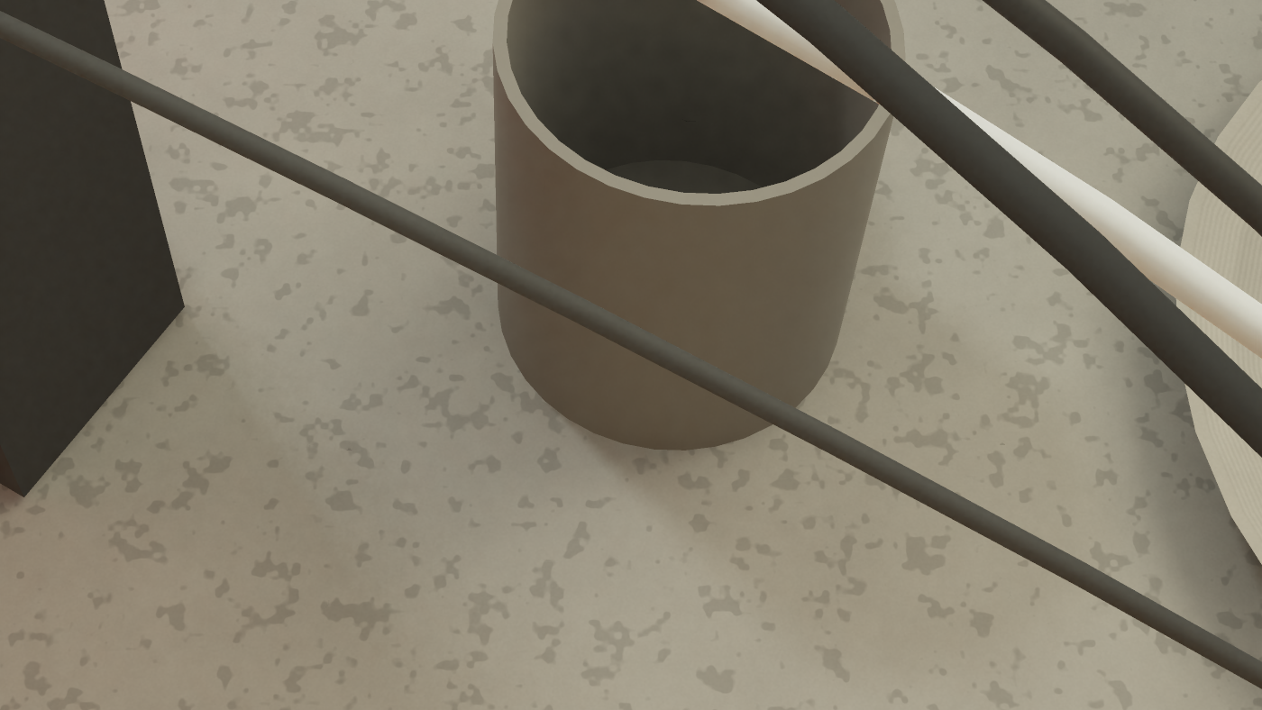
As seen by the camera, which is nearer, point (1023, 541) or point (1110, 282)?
point (1110, 282)

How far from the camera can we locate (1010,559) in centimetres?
50.5

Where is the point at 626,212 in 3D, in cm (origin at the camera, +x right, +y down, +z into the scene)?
(-0.1, -3.0, 43.2)

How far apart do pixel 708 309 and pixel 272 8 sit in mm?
192

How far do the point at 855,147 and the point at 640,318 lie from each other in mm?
65

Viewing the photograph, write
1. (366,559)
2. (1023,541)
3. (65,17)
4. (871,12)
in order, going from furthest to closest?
(366,559), (871,12), (65,17), (1023,541)

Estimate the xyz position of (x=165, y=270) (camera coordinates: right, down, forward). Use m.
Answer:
(-0.115, -0.021, 0.510)

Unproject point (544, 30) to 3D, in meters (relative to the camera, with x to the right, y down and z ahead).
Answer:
(-0.020, -0.076, 0.484)

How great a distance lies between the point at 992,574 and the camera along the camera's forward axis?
0.50 meters

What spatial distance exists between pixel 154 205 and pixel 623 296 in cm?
11.7

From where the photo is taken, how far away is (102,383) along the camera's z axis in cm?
50.8

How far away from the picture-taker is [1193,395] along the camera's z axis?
1.653ft

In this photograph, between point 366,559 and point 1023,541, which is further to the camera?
point 366,559

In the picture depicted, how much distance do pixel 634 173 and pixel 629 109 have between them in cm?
2.4

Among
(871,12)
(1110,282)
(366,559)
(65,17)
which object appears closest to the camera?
(1110,282)

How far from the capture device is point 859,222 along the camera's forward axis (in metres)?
0.47

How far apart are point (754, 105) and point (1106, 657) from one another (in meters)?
0.16

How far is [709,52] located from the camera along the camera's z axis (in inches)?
20.35

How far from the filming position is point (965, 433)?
0.52 metres

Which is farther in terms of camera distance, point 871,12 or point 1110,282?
point 871,12

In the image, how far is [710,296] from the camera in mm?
455

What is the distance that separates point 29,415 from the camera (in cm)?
48.2

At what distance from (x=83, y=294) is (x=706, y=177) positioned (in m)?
0.17
